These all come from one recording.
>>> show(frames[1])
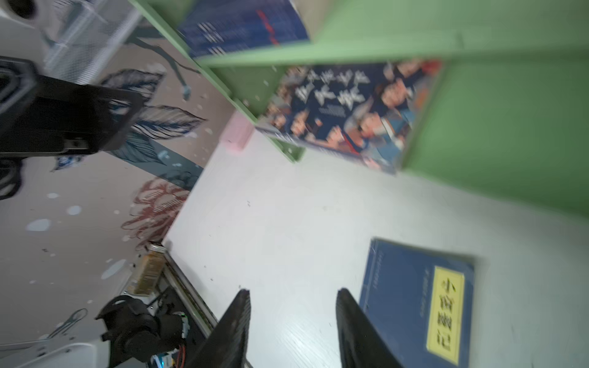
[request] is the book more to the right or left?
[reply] right
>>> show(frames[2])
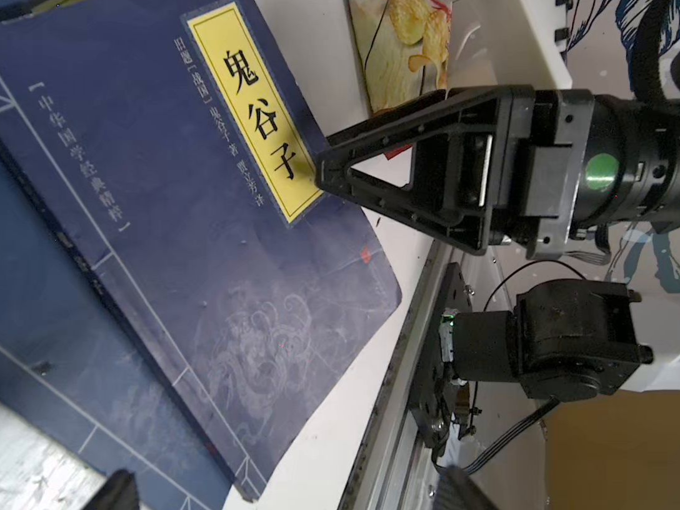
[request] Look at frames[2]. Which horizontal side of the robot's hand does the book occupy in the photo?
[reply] left
